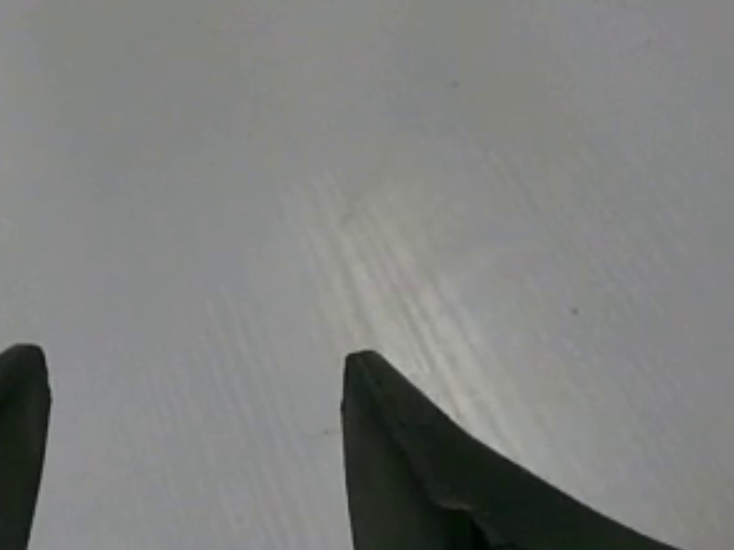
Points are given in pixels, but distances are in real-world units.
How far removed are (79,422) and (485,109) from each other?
14.8 centimetres

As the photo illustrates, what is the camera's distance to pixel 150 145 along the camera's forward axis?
0.311 metres

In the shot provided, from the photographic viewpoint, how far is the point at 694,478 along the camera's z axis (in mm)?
246

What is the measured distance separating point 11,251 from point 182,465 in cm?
9.4

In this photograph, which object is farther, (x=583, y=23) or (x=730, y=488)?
(x=583, y=23)

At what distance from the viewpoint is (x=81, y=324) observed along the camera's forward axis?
28.9cm

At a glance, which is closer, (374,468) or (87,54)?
(374,468)

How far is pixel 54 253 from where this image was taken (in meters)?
0.301

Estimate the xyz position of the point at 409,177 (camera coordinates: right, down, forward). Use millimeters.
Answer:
(12, -28, 290)

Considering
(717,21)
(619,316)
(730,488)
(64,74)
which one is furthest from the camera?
(64,74)

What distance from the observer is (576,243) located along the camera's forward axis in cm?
27.4

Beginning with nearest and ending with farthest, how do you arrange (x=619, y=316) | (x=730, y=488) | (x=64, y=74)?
(x=730, y=488), (x=619, y=316), (x=64, y=74)

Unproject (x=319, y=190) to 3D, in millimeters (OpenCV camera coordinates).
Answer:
(-15, -25, 294)

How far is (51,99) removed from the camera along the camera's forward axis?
0.325 m

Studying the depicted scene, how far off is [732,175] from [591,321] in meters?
0.055

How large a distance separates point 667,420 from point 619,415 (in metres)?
0.011

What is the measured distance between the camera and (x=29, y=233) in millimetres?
305

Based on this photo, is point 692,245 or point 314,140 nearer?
point 692,245

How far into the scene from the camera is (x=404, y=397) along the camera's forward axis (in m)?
0.123

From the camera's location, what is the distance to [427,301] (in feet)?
0.900

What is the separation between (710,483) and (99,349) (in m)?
0.165

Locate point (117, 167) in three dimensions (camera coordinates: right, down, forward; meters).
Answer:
(-0.080, -0.034, 0.309)

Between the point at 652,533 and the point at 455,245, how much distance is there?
0.088 m
